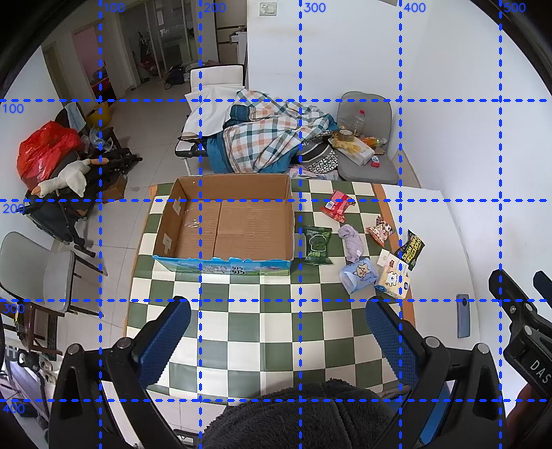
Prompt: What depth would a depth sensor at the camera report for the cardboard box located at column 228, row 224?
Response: 59.3 cm

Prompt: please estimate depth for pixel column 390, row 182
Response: 112.3 cm

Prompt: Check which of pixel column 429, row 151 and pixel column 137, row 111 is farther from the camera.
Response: Pixel column 137, row 111

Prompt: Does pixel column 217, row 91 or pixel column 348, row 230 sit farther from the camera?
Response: Pixel column 217, row 91

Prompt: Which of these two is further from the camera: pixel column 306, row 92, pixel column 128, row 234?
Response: Pixel column 128, row 234

